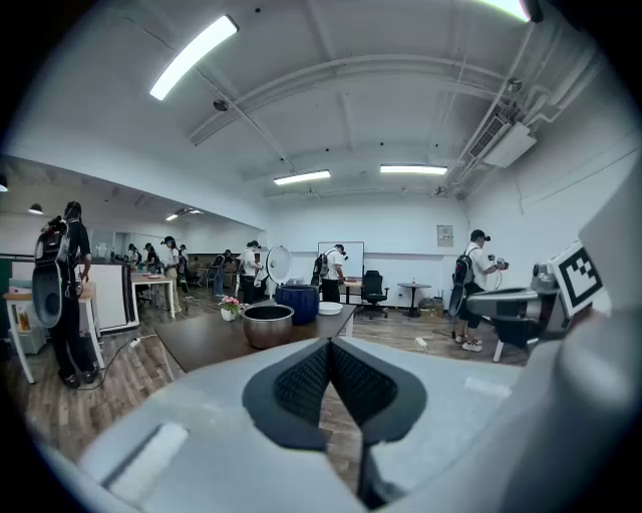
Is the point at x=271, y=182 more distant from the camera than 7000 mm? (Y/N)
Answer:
N
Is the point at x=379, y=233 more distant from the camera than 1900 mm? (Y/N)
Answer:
Y
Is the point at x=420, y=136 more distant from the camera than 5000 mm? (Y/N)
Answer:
N
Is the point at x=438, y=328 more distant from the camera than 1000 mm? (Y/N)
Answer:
Y
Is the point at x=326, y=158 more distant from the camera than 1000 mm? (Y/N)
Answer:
Y
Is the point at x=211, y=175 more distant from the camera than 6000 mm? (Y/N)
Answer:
N
